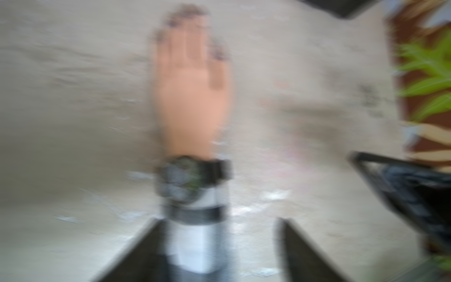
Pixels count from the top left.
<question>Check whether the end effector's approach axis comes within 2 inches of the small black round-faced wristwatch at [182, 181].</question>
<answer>Yep</answer>
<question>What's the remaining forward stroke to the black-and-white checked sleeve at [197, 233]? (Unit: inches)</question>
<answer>1.2 inches</answer>
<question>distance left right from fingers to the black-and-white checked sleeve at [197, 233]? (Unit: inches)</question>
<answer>0.9 inches left</answer>
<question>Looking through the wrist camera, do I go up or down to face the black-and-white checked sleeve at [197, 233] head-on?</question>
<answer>Down</answer>
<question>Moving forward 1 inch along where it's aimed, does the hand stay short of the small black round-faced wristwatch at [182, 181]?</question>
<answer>Yep</answer>
